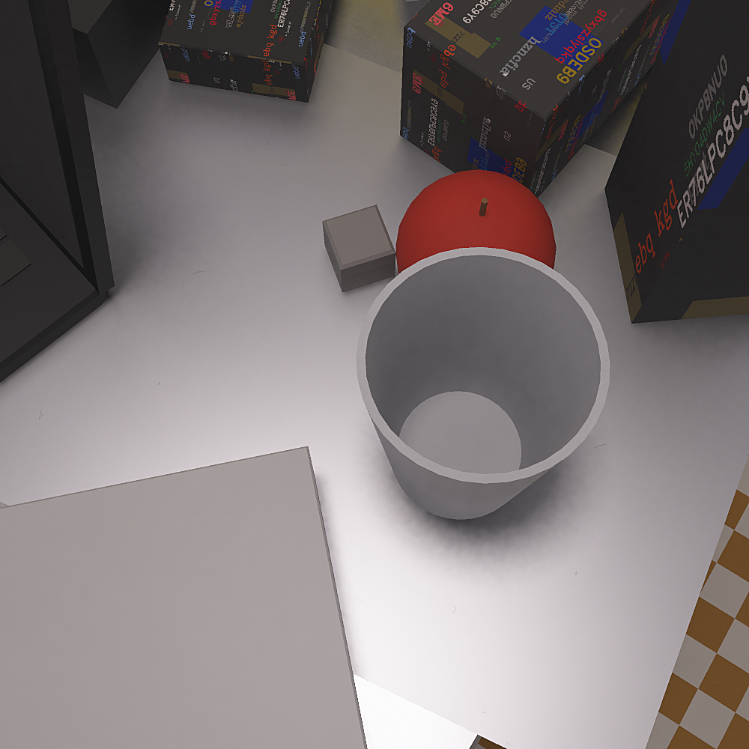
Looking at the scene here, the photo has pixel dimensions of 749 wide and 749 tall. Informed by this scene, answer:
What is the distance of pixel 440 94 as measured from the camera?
17.21 inches

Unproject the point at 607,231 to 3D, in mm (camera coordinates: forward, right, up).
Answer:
(470, 107, 66)

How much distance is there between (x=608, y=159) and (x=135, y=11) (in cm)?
23.0

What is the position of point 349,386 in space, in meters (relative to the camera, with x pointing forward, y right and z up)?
(0.444, -0.011, -0.005)

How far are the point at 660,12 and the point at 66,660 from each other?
0.358m

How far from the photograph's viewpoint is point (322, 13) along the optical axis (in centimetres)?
49.1

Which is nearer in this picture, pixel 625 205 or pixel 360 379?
pixel 360 379

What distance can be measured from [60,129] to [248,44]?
0.140 m

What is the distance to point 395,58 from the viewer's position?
50.5 centimetres

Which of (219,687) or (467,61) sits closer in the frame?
(219,687)

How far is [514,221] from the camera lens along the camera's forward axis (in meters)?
0.404

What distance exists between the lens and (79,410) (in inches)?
17.34

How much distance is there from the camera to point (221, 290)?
460mm

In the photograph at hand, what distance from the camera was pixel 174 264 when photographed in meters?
0.465

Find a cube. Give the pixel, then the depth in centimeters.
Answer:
(359, 248), 44.0 centimeters

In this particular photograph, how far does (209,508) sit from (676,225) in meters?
0.204

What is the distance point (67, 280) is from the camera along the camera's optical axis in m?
0.449

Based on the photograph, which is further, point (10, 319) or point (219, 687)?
point (10, 319)
